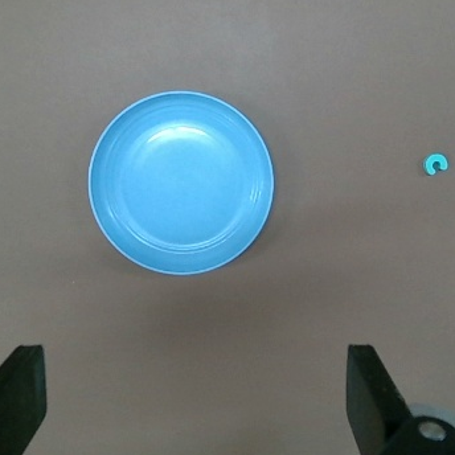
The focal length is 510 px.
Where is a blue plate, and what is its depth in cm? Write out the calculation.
Location: (180, 175)
Edges: (89, 183), (273, 183)
Span in pixels = 273 - 89 = 184 px
True span ~ 19.8 cm
Distance from the camera = focal length * true span / span in pixels = 510 * 19.8 / 184 = 54.9 cm
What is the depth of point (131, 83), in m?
0.565
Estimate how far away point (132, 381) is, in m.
0.588
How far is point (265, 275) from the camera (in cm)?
58.3
